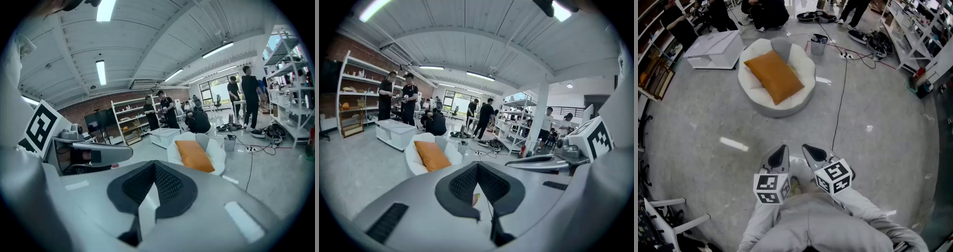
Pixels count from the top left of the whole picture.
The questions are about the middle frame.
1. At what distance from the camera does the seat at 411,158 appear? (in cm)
Roughly 60.5 cm from the viewpoint.
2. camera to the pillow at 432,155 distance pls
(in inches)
The camera is 29.7 in from the pillow at 432,155.
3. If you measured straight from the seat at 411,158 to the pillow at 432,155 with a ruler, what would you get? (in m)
Approximately 0.234 m.
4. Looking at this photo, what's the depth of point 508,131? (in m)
It's 2.838 m away.
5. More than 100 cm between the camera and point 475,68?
Yes
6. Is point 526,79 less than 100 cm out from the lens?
No
